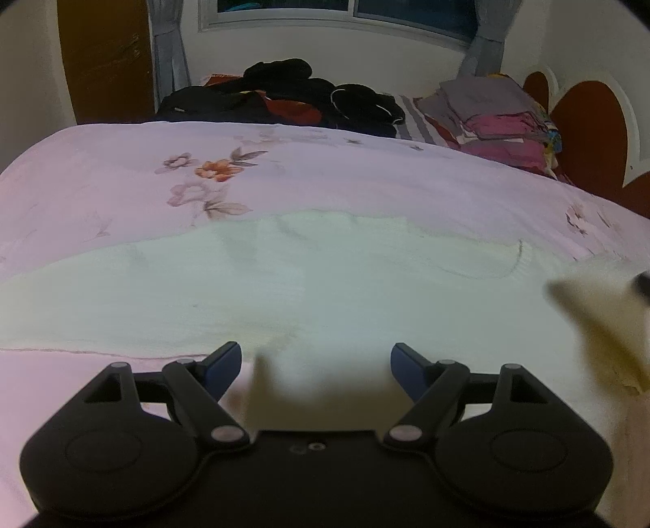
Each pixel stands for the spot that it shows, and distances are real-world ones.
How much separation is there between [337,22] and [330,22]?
3.9 centimetres

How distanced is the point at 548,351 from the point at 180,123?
593mm

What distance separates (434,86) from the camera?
147.4 cm

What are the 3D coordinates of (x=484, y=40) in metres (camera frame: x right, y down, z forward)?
(0.952, -1.310, 1.121)

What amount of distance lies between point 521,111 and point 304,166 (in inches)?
49.02

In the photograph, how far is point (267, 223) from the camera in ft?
0.911

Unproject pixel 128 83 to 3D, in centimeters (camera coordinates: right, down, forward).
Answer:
(-123.0, -120.9, 137.1)

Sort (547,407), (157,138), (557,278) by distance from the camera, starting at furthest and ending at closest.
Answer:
(157,138) > (557,278) > (547,407)

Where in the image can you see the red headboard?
[584, 122]

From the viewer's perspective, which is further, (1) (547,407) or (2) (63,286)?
(2) (63,286)

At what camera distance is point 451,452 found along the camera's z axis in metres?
0.049

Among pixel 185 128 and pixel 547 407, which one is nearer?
pixel 547 407

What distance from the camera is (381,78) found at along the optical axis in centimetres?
148.6

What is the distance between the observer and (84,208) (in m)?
0.278

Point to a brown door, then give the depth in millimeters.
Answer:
(106, 57), 1199 millimeters

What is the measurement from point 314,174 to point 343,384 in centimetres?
24.3

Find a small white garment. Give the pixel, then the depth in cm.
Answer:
(284, 280), 23.5 cm

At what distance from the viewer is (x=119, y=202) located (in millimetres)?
288

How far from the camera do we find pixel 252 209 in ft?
0.951

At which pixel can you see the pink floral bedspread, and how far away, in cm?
[122, 175], 32.1 cm

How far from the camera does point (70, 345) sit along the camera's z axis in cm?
17.3
